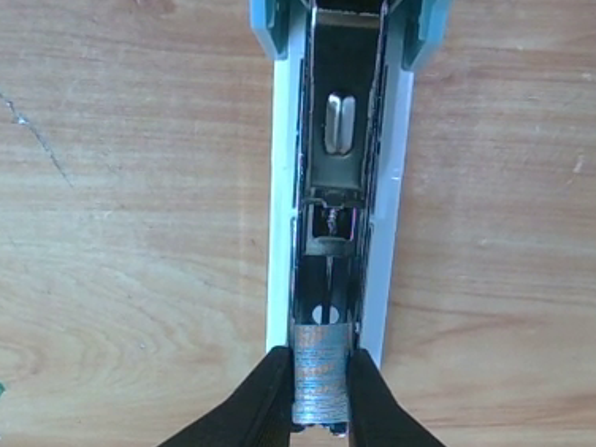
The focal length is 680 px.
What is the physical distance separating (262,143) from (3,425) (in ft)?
0.378

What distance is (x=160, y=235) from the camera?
174 millimetres

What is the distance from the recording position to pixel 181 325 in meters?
0.183

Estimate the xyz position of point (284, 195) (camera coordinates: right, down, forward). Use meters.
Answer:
(-0.003, -0.006, 0.157)

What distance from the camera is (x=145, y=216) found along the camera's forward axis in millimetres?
172

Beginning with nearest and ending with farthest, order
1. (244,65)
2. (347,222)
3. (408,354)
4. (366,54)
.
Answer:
(366,54) → (347,222) → (244,65) → (408,354)

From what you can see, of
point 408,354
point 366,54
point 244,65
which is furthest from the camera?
point 408,354

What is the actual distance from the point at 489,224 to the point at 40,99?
110 millimetres

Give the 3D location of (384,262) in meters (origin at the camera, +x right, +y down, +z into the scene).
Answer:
(0.022, 0.010, 0.169)

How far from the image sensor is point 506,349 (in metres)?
0.179

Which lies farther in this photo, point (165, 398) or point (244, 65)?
point (165, 398)

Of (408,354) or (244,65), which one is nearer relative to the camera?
(244,65)

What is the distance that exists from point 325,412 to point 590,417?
89 millimetres

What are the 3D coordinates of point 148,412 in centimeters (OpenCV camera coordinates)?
(-4.2, 5.4, 19.5)

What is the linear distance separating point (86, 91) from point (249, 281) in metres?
0.059

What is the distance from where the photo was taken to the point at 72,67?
160 mm

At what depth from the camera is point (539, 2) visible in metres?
0.147

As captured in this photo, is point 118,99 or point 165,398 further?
point 165,398

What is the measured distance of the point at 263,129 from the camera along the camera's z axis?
6.38 inches

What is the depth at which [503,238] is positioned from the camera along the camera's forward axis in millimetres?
168

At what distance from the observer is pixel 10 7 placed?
156 millimetres

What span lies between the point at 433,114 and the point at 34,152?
0.312 feet

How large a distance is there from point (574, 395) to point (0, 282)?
0.158 m
